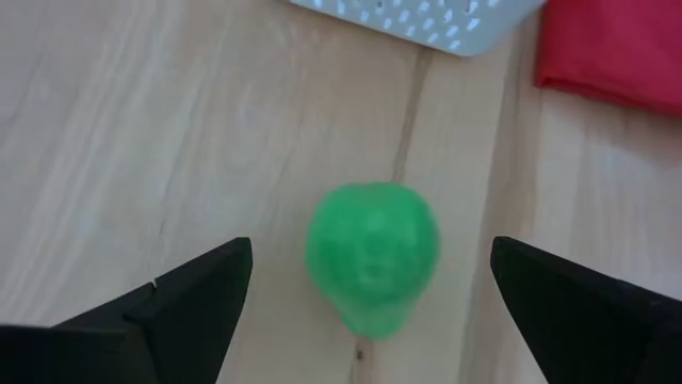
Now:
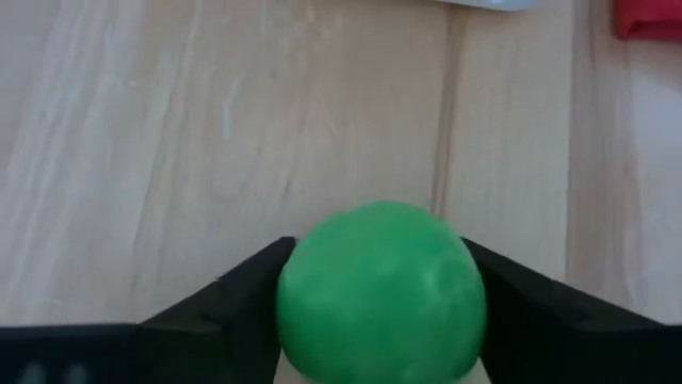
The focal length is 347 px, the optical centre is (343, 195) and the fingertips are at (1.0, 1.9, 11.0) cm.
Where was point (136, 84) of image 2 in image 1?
[174, 74]
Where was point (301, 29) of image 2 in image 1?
[305, 48]
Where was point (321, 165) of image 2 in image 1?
[312, 153]
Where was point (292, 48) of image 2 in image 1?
[297, 63]
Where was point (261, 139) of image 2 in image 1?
[268, 130]
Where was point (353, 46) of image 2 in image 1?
[344, 66]
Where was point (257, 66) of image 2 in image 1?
[269, 73]
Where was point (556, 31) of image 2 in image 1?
[494, 75]
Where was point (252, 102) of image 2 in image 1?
[263, 101]
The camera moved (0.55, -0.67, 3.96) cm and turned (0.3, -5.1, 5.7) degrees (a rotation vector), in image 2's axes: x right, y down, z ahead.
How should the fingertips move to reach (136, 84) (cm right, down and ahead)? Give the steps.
Match in image 1: (174, 74)
Lens distortion: small
With the camera's turn undone = (174, 74) rotated by (-0.3, 5.1, -5.7) degrees = (200, 96)
Parallax in x = 200 - 136 = 64 px
Pixels from centre = 200 - 343 = -143 px
Depth = (focal length * move right - pixels from centre * move ahead) / parallax = (347 * 0.55 - (-143) * 3.96) / 64 = (190.85 - (-566.28)) / 64 = 757.13 / 64 = 11.8 cm
Right of the camera = (x - centre x) * depth / focal length = (136 - 343) * 11.8 / 347 = -7.0 cm
Down from the camera = (y - centre y) * depth / focal length = (84 - 195) * 11.8 / 347 = -3.8 cm
Offset = (right, down, depth) - fingertips = (-7.0, -3.8, 11.8) - (1.0, 1.9, 11.0) = (-8.0, -5.7, 0.8) cm
Between the fingers? no
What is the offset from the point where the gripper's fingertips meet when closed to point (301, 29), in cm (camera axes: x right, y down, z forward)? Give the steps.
Match in image 1: (305, 48)
Lens distortion: small
With the camera's turn undone = (305, 48) rotated by (-0.3, 5.1, -5.7) degrees = (322, 54)
Parallax in y = 54 - 29 = 25 px
Pixels from centre = 54 - 195 = -141 px
Depth = (focal length * move down - pixels from centre * move ahead) / parallax = (347 * (-0.67) - (-141) * 3.96) / 25 = (-232.49 - (-558.36)) / 25 = 325.87 / 25 = 13.0 cm
Right of the camera = (x - centre x) * depth / focal length = (301 - 343) * 13.0 / 347 = -1.6 cm
Down from the camera = (y - centre y) * depth / focal length = (29 - 195) * 13.0 / 347 = -6.2 cm
Offset = (right, down, depth) - fingertips = (-1.6, -6.2, 13.0) - (1.0, 1.9, 11.0) = (-2.6, -8.1, 2.0) cm
Between the fingers? no
